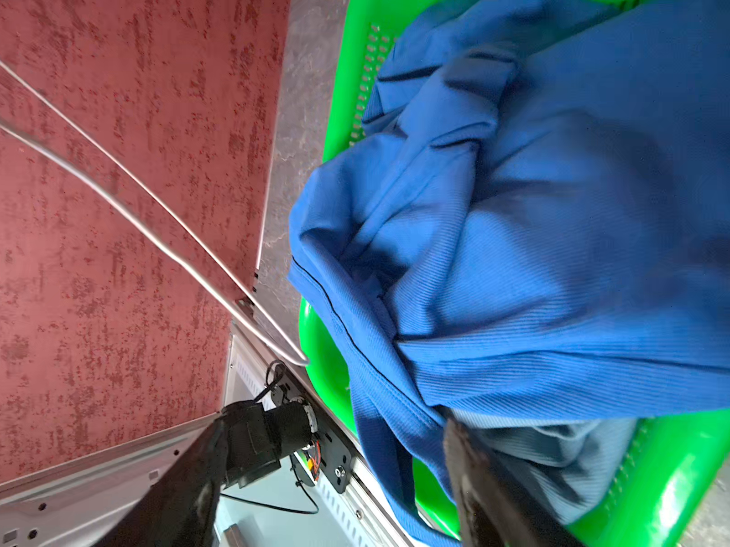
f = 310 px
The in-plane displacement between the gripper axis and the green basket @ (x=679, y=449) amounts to 13.6 cm to the right and 2.6 cm down.
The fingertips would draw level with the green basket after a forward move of 1.7 cm.
